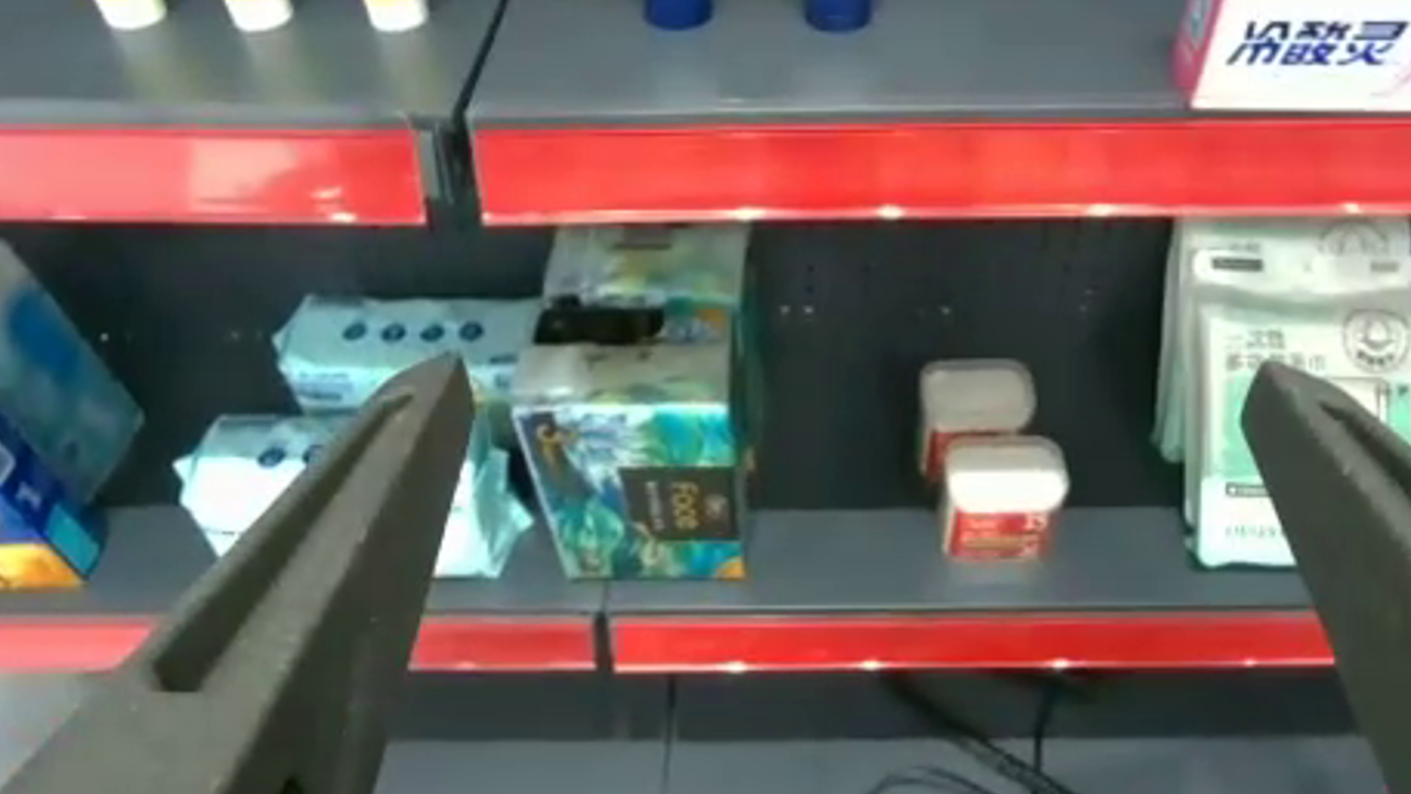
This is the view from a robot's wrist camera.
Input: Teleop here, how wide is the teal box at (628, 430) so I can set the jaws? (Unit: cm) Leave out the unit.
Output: 13.2
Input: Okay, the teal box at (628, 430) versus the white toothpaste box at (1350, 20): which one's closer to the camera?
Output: white toothpaste box
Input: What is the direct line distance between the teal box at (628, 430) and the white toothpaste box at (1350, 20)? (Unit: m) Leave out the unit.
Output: 0.415
